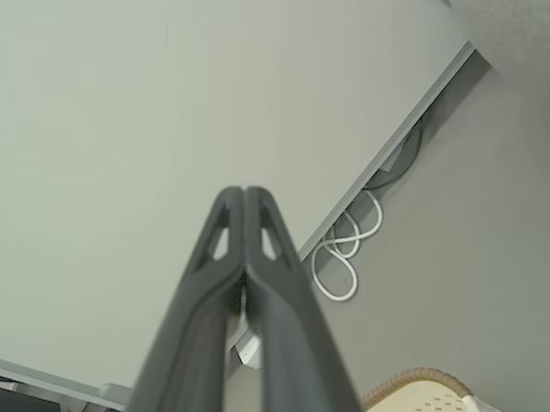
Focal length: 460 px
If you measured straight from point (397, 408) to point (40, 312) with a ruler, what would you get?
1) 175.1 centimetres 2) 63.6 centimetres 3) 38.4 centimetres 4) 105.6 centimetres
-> 2) 63.6 centimetres
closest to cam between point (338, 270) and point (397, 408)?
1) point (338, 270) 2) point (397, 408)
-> 2) point (397, 408)
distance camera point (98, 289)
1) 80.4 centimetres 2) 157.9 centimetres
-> 1) 80.4 centimetres
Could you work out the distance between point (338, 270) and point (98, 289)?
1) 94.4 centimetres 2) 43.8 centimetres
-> 2) 43.8 centimetres
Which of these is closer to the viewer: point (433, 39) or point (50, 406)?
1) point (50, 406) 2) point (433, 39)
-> 2) point (433, 39)
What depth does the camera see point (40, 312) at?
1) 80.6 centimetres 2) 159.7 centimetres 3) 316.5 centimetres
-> 1) 80.6 centimetres
